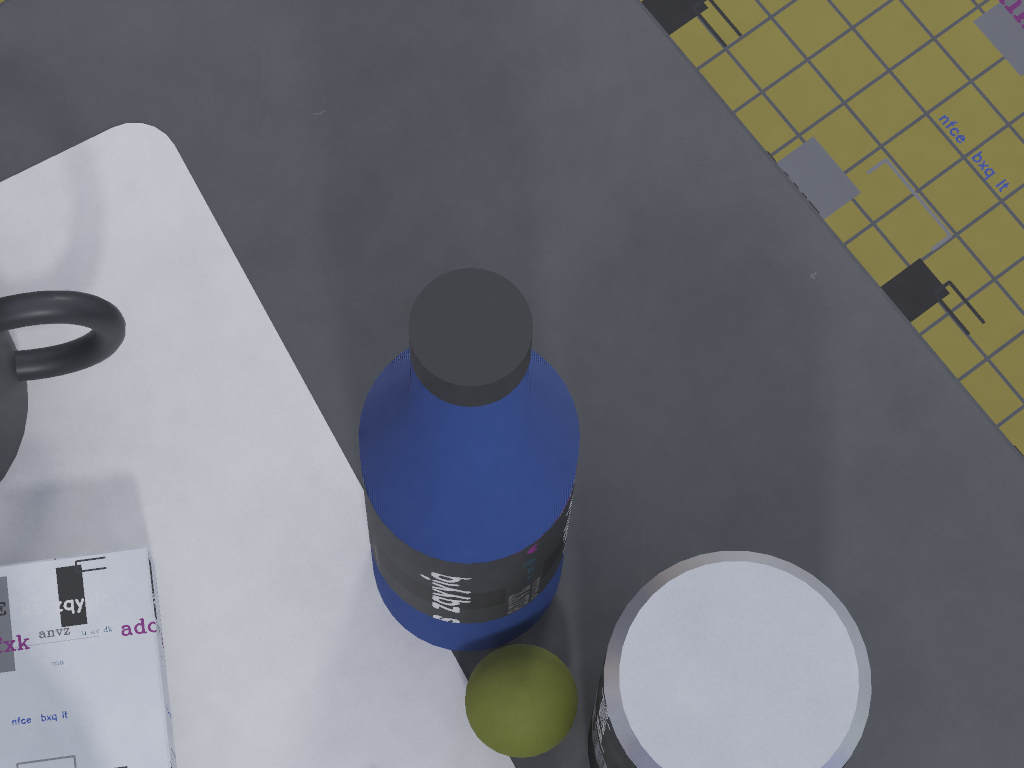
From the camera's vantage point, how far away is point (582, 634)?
3.008ft

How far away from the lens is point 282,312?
0.947 m

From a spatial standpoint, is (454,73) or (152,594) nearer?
(152,594)

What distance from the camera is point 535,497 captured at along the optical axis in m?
0.776

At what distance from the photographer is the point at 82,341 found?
2.980 ft

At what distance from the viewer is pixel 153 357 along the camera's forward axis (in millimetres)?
941

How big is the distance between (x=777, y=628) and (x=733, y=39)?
1.191m

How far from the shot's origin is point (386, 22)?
0.978 meters

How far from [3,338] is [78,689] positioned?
10.9 centimetres

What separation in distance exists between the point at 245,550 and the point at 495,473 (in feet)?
0.606

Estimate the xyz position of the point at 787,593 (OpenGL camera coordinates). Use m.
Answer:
(0.076, -0.058, -0.809)

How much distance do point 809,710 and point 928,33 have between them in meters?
1.222

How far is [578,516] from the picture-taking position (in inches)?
36.55

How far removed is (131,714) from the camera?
0.880 m

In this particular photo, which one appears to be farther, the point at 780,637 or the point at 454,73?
the point at 454,73

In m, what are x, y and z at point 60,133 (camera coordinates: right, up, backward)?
(-0.149, 0.083, -0.964)

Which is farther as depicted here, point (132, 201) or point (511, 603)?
point (132, 201)

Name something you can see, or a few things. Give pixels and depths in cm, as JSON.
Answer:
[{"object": "bottle", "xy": [468, 467], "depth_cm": 75.4}]
